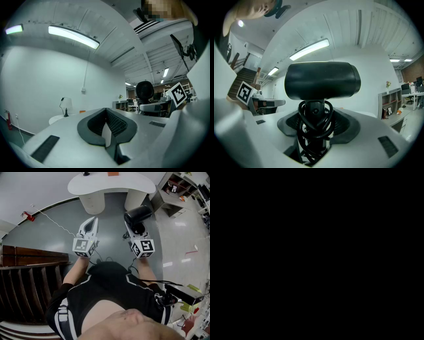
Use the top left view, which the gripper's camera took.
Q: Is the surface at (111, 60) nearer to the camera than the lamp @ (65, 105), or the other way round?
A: The lamp @ (65, 105)
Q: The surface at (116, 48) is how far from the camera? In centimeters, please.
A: Approximately 136.5 centimeters
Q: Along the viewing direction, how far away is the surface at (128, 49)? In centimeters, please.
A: Approximately 134.0 centimeters
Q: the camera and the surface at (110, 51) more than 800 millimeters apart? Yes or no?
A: Yes
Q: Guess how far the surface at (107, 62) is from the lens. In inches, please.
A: Approximately 75.4 inches
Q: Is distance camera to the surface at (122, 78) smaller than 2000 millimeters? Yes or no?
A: No
